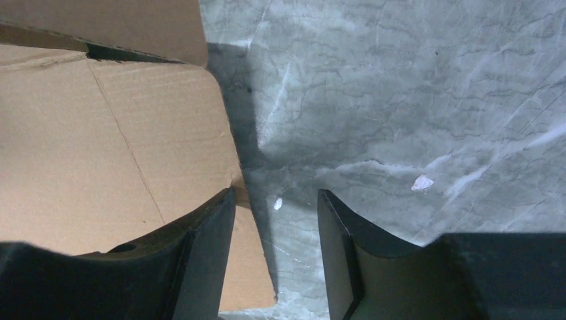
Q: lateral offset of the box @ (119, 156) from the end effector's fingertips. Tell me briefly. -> Roughly 3.5 inches left for the box @ (119, 156).
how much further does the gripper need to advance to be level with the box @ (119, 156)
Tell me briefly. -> 0.9 inches in the pointing direction.
